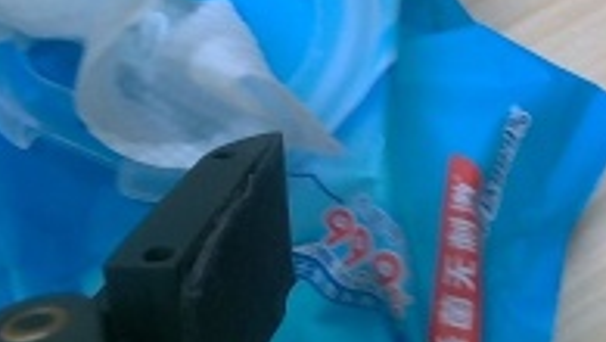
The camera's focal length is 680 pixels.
[request] I want to know how far the spot at pixel (411, 41) is from the camera. Tell me briefly.
[reply] 0.151 m, roughly.
[request] Estimate depth: the spot at pixel (206, 119). Answer in a sentence.
[reply] The depth is 0.136 m.
[request] Guess how far the spot at pixel (433, 85) is from the lens. Answer in a sentence.
[reply] That's 0.149 m.
[request] Is the spot at pixel (327, 54) nearer than 0.07 m to the camera or not? Return a boolean.
[reply] false
[request] Which is more close to camera, the spot at pixel (237, 54) or the spot at pixel (592, 54)? Answer in a sentence.
[reply] The spot at pixel (237, 54) is closer.
